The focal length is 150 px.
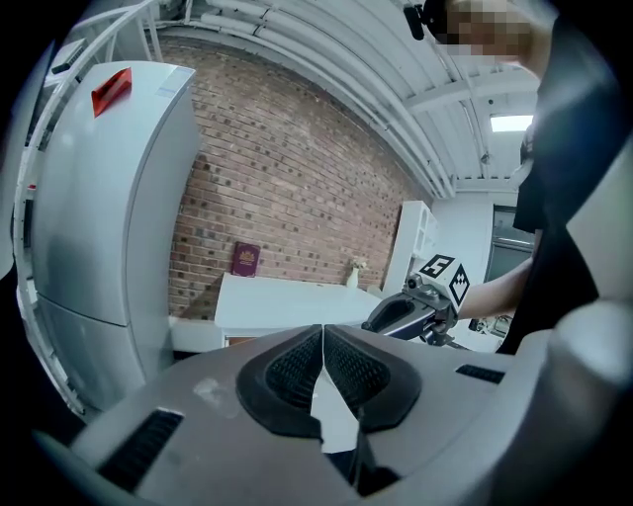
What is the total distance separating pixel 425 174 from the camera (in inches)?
73.73

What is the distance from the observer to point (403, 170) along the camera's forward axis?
5.982ft

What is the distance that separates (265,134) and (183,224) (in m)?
0.82

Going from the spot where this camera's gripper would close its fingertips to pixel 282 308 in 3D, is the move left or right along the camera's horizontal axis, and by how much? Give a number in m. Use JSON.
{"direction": "left", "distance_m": 0.189}

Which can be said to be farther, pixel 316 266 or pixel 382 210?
pixel 382 210

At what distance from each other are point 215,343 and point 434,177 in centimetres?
327.8

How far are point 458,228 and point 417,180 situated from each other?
45.10 inches

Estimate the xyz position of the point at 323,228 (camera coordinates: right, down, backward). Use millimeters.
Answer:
(30, -205, -1275)

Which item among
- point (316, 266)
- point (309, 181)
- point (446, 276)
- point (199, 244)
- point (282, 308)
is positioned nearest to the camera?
point (446, 276)

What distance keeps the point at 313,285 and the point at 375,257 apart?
899 millimetres

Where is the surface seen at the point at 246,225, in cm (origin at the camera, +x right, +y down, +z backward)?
(-49.4, -18.1, -94.0)

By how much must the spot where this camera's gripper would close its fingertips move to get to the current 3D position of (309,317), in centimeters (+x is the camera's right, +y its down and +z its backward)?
(-6.1, 25.2, -55.7)

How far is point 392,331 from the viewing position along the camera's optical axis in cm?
19.2

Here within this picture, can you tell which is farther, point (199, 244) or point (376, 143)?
point (376, 143)

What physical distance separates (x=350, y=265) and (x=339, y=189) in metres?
0.76

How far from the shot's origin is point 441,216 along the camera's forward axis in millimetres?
2358

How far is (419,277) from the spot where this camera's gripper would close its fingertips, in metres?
0.21

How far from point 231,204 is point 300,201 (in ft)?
1.62

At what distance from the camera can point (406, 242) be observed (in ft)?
5.54

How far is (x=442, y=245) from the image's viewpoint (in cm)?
228.3

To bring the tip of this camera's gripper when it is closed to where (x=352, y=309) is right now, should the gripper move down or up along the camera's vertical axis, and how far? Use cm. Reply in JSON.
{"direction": "down", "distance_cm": 30.8}

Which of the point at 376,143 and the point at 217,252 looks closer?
the point at 217,252

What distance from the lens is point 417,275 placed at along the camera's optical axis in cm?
24.4

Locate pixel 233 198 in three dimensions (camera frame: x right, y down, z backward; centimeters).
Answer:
(-56.1, -35.4, -86.4)

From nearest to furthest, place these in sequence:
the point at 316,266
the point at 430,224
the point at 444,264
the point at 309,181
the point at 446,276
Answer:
the point at 446,276 < the point at 444,264 < the point at 309,181 < the point at 316,266 < the point at 430,224

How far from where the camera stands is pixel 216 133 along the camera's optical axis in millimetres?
704

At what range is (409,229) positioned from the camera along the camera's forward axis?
5.471 feet
